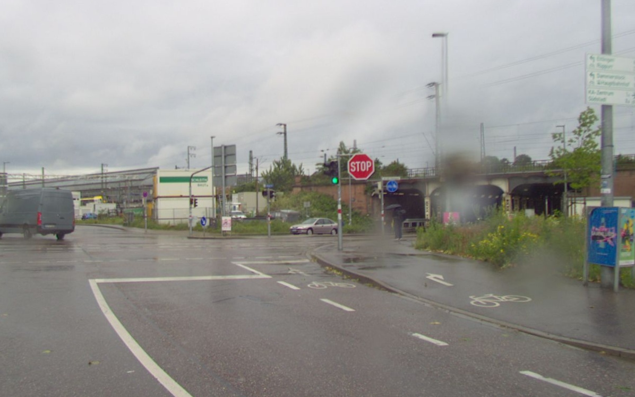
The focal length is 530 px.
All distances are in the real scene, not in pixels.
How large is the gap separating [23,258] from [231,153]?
775 inches

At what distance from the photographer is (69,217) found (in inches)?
984

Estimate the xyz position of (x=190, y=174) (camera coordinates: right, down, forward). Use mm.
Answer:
(-13389, -2481, 54330)

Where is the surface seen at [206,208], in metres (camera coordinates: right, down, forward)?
(-11.73, 1.05, 54.80)

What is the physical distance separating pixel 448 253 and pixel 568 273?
5108 millimetres

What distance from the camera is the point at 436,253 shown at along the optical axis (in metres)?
16.2

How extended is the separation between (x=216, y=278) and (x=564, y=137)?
1922 centimetres

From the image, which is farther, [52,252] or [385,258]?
[385,258]

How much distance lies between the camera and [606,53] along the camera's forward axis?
8764 mm

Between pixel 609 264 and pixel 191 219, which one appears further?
pixel 191 219

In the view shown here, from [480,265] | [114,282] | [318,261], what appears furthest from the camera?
[318,261]

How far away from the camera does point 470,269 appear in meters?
14.1

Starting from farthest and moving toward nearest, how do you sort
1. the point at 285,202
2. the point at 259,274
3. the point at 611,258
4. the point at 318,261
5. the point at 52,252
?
the point at 285,202
the point at 52,252
the point at 318,261
the point at 259,274
the point at 611,258

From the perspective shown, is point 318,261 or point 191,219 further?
point 191,219

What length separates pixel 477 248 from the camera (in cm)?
1392

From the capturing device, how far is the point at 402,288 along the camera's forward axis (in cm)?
957

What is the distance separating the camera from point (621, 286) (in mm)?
8934

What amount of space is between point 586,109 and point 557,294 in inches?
627

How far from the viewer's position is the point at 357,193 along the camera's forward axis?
6081 centimetres

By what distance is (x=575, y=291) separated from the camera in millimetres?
9904

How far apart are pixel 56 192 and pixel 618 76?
23.6m

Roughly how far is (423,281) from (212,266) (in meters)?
5.45

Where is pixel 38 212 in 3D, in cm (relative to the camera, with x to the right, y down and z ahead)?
(-1369, 67, 2444)
